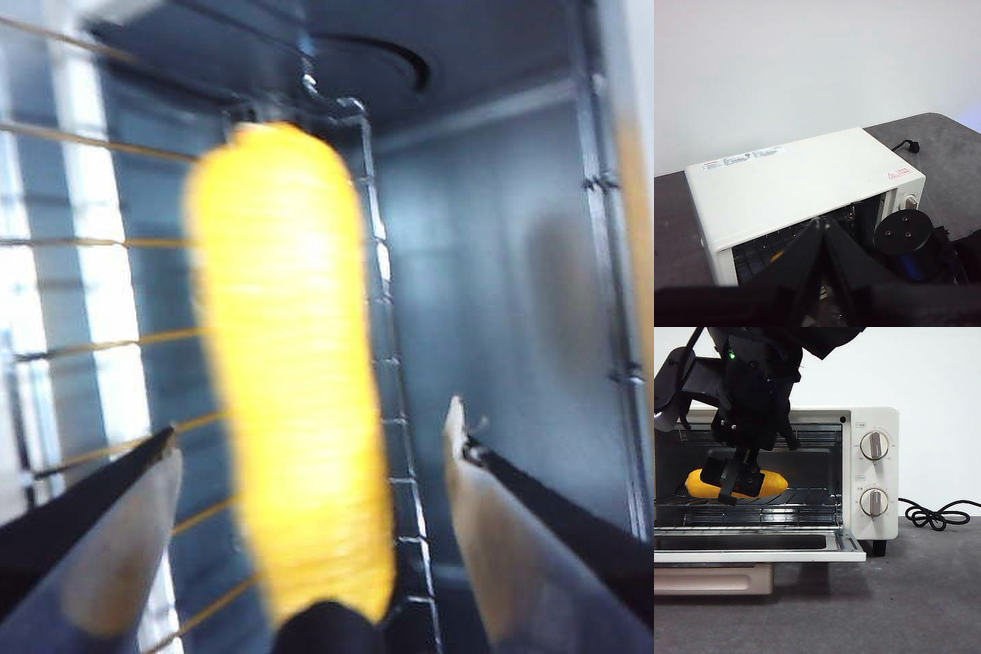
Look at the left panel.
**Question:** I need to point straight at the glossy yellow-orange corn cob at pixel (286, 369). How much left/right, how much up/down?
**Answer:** left: 7mm and up: 12mm

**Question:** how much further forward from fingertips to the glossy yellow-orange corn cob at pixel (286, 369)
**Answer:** 13mm

